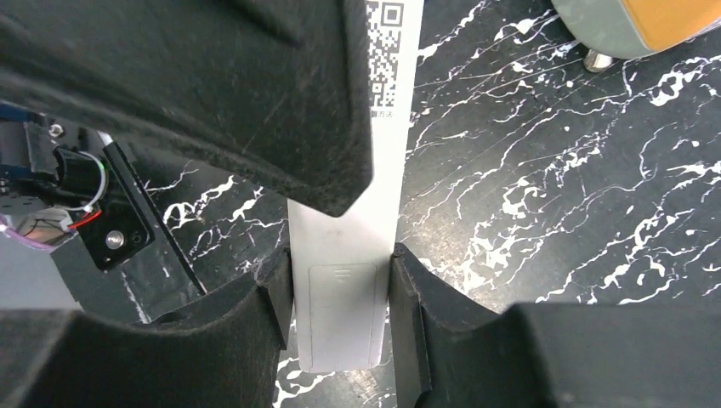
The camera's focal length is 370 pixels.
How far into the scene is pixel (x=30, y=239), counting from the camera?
About 415 millimeters
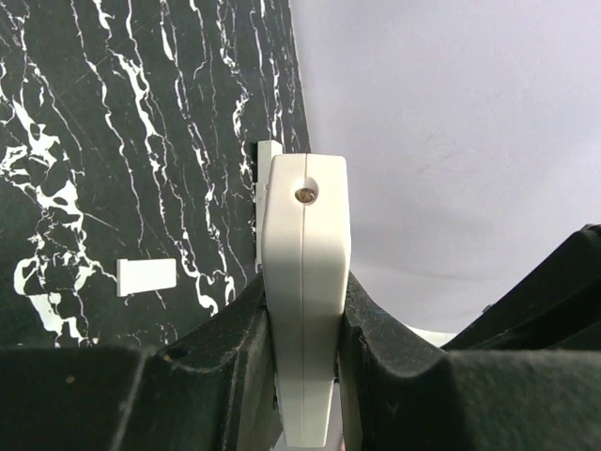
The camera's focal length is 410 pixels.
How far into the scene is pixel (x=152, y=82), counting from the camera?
About 338 millimeters
